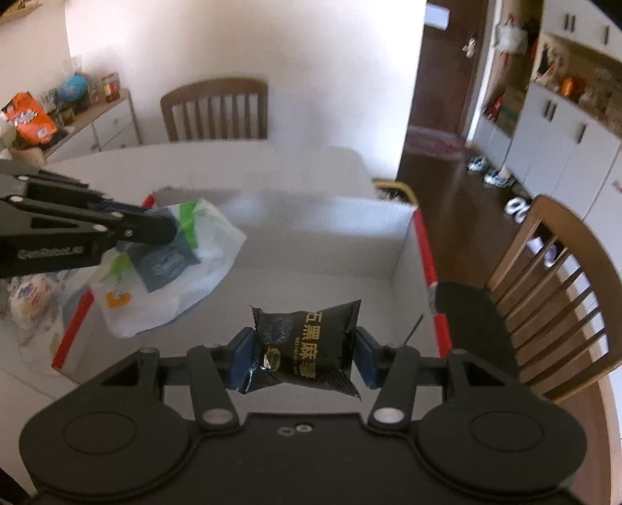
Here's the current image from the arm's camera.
From the camera, how far is the point at <509, 292>?
63.4 cm or so.

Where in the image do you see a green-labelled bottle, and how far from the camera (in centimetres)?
The camera can't see the green-labelled bottle from here.

Locate a black snack packet and estimate the distance from the camera (centimetres).
<311, 342>, 12.8 cm

